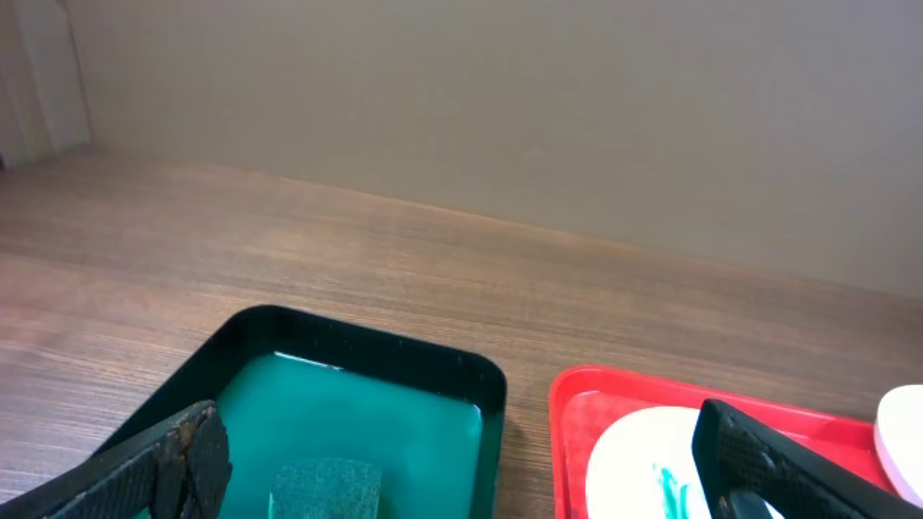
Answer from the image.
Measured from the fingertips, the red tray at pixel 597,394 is 0.289m away.
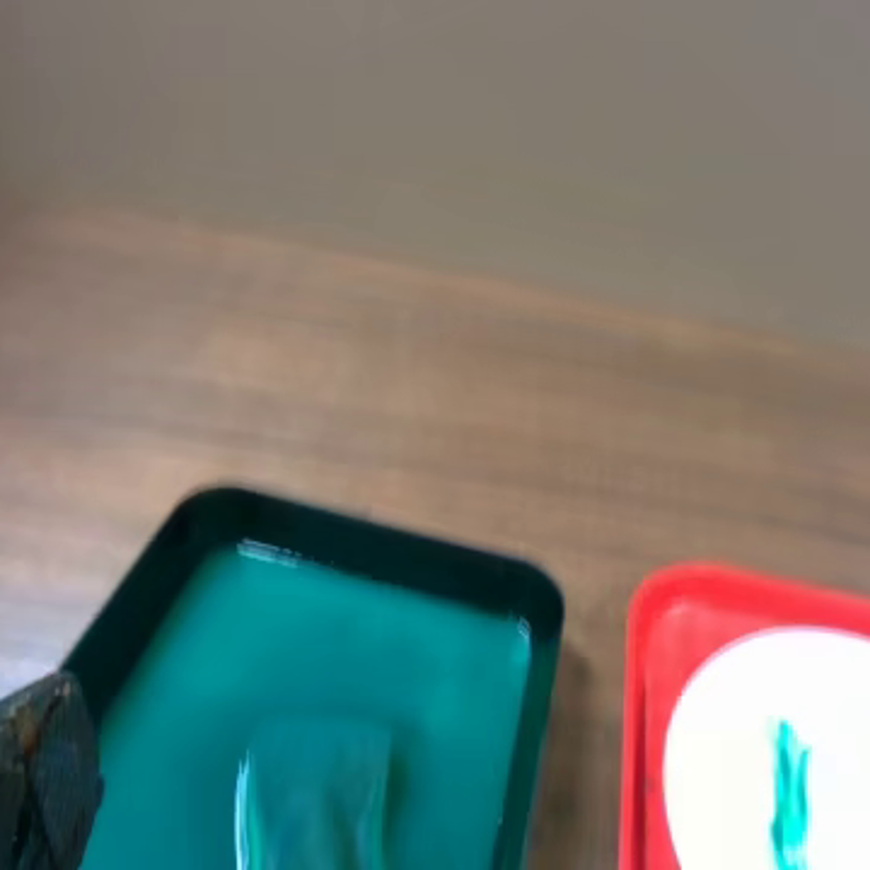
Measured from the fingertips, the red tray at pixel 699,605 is 0.339m away.
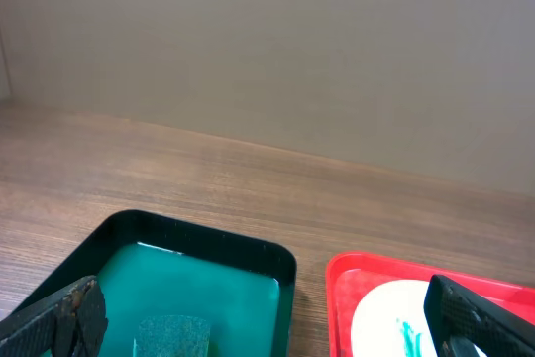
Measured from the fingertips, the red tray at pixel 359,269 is 0.290m away.
